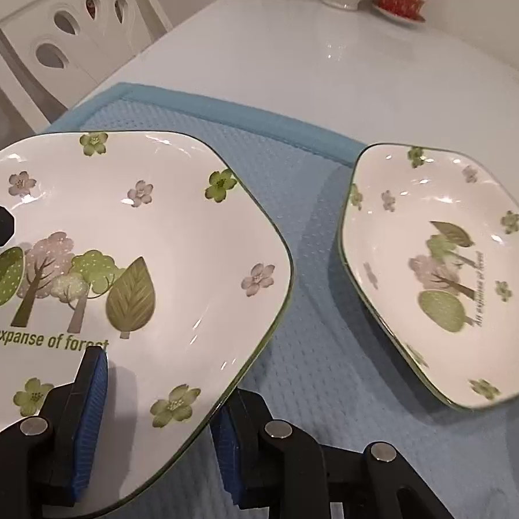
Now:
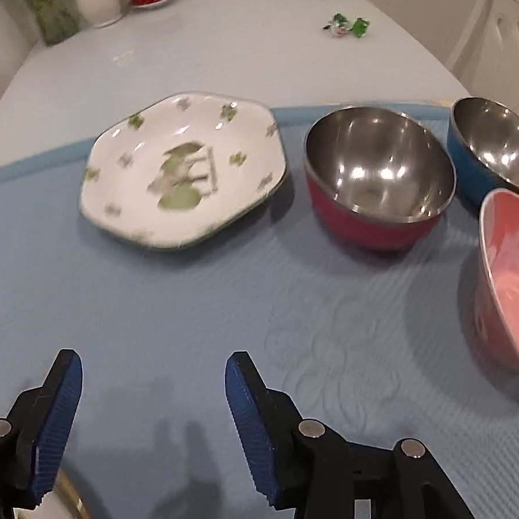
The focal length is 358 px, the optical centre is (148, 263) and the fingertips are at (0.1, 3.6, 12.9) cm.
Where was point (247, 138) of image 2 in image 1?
out of view
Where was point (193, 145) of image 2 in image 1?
[463, 234]
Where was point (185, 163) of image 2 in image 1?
[454, 257]
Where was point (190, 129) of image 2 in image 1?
[461, 208]
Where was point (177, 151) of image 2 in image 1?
[446, 231]
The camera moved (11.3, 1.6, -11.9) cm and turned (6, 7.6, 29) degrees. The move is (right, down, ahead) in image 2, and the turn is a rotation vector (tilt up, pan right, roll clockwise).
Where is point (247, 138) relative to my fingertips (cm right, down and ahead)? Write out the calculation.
Same point in image 1: out of view, so can't triangulate
Depth by eye ≈ 28.8 cm
Right of the camera ≈ 8.6 cm
Down from the camera ≈ -10.8 cm
From the fingertips = (right, down, depth) − fingertips = (8.6, -10.8, 28.8) − (0.1, 3.6, 12.9) = (8.5, -14.4, 15.9) cm
Is that point where the fingertips would close? no
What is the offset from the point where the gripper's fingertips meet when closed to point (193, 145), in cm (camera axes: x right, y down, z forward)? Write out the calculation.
Same point in image 1: (463, 234)
Lens distortion: too large to triangulate
Depth by eye ≈ 31.3 cm
Right of the camera ≈ 4.1 cm
Down from the camera ≈ -10.9 cm
From the fingertips = (right, down, depth) − fingertips = (4.1, -10.9, 31.3) − (0.1, 3.6, 12.9) = (4.0, -14.5, 18.4) cm
Is that point where the fingertips would close? no
